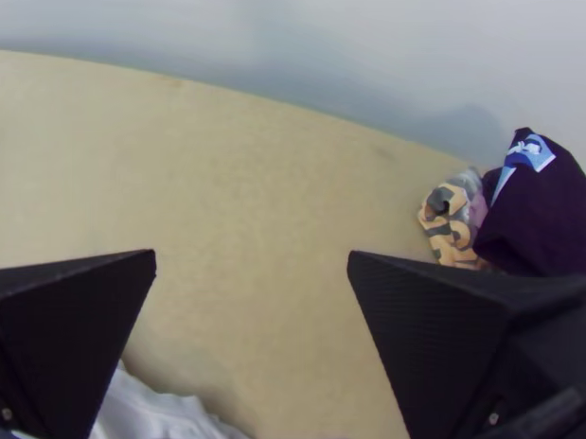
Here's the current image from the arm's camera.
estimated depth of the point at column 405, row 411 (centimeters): 7.7
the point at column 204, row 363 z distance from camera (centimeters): 25.0
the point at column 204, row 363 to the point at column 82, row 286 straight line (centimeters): 21.8
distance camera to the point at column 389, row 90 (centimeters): 43.6
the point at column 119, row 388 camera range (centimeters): 21.7
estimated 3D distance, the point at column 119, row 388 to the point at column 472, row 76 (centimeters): 56.3
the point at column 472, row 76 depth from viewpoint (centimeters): 39.2
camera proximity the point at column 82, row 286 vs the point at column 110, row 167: point at column 82, row 286
